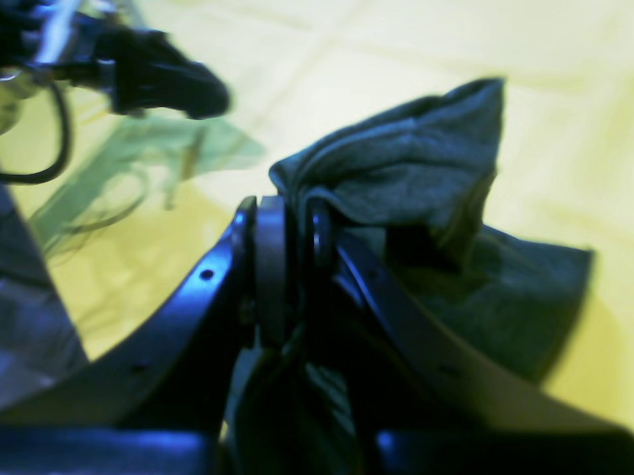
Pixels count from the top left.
How far back from the lens is the surface at (579, 194), in inches? Return JSON. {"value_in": 9.3}
Work out how far the surface at (592, 309) is from the camera's viewpoint. (Unit: inches) Return JSON. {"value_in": 8.0}
Distance of the surface at (545, 41) from the lens, in inches? Return JSON. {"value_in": 11.8}
